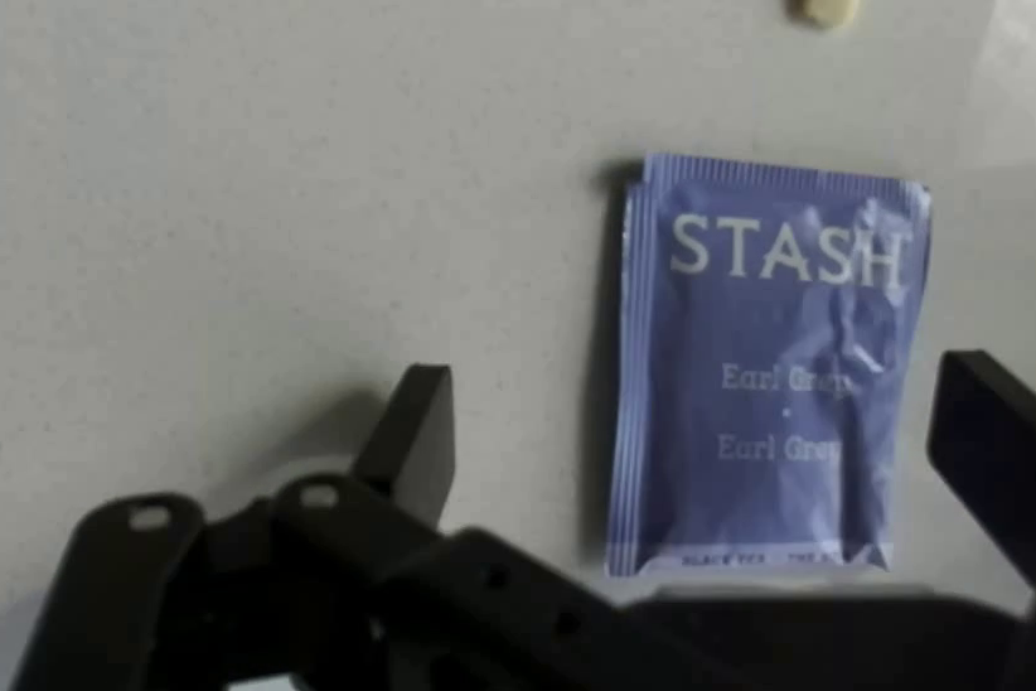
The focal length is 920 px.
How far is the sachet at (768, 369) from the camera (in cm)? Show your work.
Physical size ≈ 7.6 cm
Endpoints: (757, 568), (780, 166)
Apparent size = √((780 - 757)² + (568 - 166)²) = 403 px
Depth = focal length × physical size / apparent size = 920 × 7.6 / 403 = 17.3 cm
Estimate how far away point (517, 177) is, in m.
0.163
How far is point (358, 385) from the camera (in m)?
0.157
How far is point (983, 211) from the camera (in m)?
0.191
